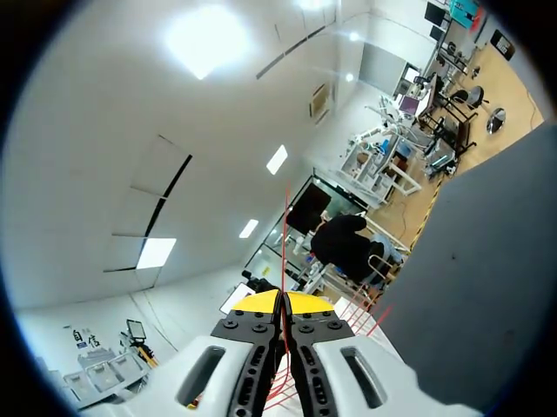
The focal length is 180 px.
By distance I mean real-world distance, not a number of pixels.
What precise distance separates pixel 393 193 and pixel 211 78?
168.29 inches

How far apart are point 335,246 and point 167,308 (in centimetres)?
290.4

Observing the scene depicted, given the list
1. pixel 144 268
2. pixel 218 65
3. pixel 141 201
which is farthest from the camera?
pixel 144 268

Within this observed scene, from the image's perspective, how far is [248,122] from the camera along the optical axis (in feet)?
7.738

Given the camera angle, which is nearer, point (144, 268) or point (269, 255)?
point (144, 268)

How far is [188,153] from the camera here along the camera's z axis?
181.0cm

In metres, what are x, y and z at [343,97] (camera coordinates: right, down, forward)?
(1.747, -3.330, 4.366)

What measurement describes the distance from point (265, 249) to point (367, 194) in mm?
3675

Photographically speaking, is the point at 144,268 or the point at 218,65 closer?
the point at 218,65

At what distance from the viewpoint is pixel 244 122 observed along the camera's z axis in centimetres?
227.7

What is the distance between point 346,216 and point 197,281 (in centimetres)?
374.5

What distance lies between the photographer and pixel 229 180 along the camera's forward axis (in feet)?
9.526

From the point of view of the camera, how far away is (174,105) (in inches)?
49.59

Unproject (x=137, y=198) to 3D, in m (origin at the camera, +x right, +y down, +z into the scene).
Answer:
(-1.536, -0.147, 1.495)

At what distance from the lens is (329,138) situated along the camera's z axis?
4.754 m

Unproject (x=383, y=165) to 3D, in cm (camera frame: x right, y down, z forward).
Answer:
(159.9, -74.9, 255.0)

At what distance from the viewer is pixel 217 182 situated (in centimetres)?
263.5

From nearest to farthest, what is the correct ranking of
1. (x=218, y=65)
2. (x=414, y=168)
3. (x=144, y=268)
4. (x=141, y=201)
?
(x=218, y=65) < (x=141, y=201) < (x=144, y=268) < (x=414, y=168)

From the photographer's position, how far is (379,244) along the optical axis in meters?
1.389

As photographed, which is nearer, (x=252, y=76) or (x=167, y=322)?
(x=252, y=76)

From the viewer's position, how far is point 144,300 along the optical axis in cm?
211.6

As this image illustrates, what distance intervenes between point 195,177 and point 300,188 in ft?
13.565

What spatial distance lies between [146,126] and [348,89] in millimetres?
5253
